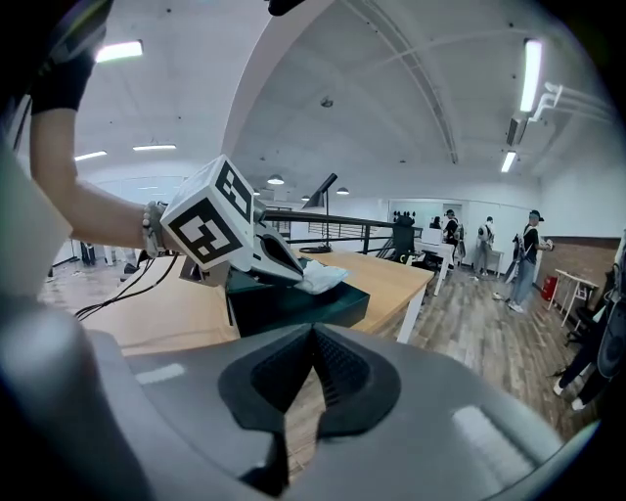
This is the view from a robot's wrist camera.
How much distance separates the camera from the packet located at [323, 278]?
Roughly 243 millimetres from the viewpoint.
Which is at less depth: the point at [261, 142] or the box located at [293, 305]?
The box located at [293, 305] is closest.
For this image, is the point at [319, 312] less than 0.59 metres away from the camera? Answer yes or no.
Yes
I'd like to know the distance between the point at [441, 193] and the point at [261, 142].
About 6284 millimetres.
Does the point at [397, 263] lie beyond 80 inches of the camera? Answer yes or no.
No
